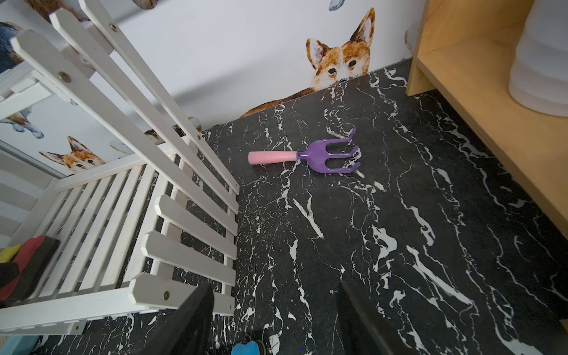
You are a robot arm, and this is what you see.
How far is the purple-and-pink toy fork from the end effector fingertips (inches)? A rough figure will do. 12 inches away.
